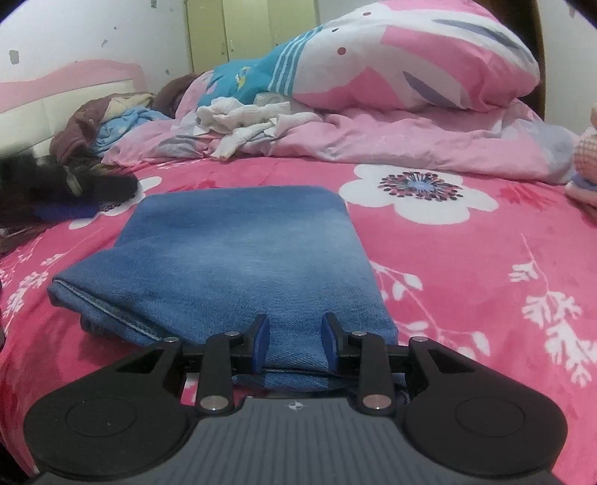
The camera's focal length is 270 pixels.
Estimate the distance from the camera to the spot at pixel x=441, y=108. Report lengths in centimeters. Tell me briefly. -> About 54.5cm from the camera.
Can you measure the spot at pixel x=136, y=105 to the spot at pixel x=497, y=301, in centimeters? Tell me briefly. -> Around 144.7cm, point to point.
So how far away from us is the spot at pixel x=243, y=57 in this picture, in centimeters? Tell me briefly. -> Roughly 169.5cm.
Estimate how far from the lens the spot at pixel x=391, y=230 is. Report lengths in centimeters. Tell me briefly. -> Approximately 29.0cm.
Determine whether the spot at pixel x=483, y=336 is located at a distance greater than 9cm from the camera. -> Yes
